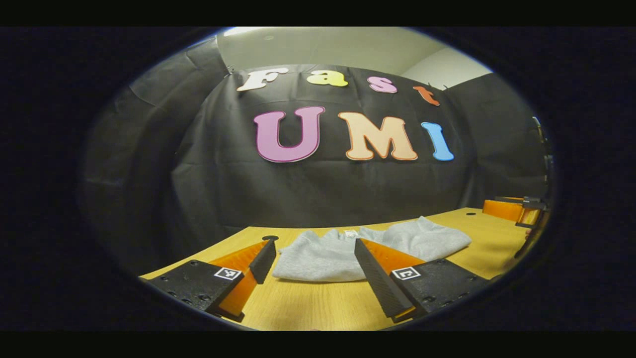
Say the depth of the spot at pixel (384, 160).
Estimated at 68.5 cm.
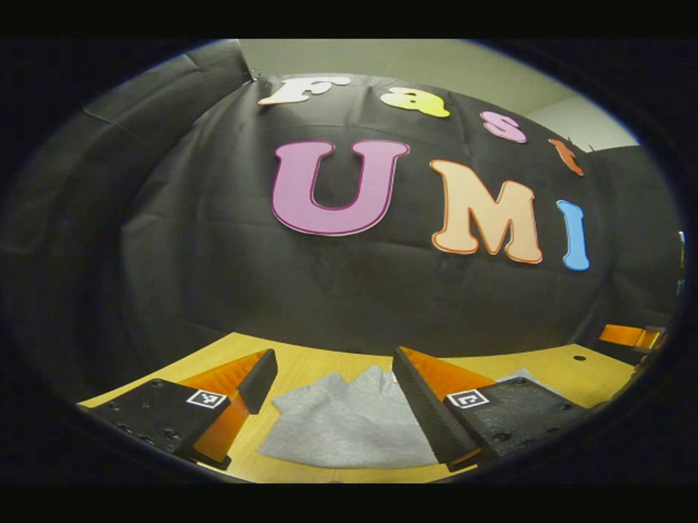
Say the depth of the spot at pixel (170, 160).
Estimated at 49.8 cm.
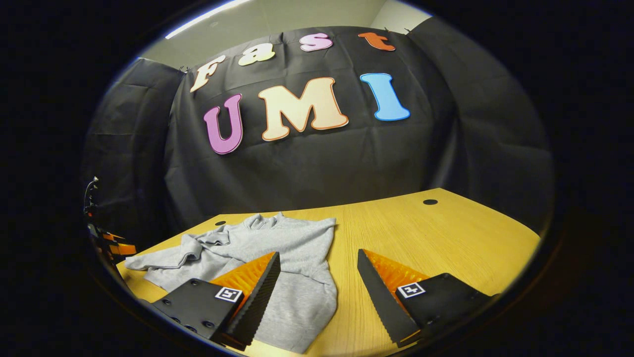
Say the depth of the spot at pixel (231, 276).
Estimated at 8.7 cm.
